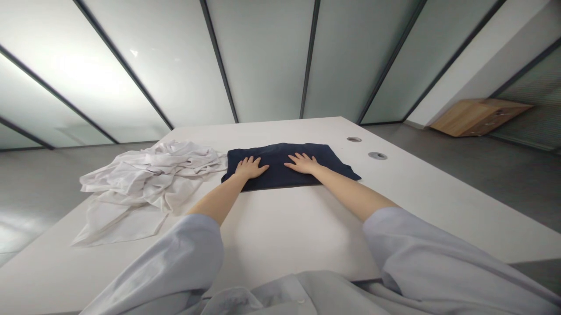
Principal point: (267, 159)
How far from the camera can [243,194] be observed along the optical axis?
0.434 meters

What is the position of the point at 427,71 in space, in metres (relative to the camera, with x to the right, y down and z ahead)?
(2.153, -1.567, 1.833)

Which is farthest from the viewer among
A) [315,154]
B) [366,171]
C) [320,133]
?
[320,133]

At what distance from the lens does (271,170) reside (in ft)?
1.669

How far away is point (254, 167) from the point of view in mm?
501

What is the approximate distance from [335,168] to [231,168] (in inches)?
15.03

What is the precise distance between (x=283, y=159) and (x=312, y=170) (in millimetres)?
143

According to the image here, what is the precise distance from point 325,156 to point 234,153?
0.387 metres

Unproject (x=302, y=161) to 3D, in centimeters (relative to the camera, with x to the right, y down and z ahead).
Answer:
(12.8, 1.8, 50.7)

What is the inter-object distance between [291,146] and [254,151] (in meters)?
0.174

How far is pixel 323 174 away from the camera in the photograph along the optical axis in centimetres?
40.8

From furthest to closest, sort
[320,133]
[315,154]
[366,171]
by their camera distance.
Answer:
[320,133]
[315,154]
[366,171]

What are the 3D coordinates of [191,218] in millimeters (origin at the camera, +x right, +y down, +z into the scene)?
(-144, 151, 255)

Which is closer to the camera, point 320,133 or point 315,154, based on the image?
point 315,154

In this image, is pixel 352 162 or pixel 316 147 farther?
pixel 316 147

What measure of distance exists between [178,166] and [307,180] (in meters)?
0.442

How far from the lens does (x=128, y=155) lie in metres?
0.479

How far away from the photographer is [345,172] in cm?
47.7

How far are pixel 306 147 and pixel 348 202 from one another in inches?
14.54

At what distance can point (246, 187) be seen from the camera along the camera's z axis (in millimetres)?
452

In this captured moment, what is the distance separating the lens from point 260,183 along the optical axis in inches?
18.33

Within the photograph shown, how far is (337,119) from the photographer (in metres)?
1.024
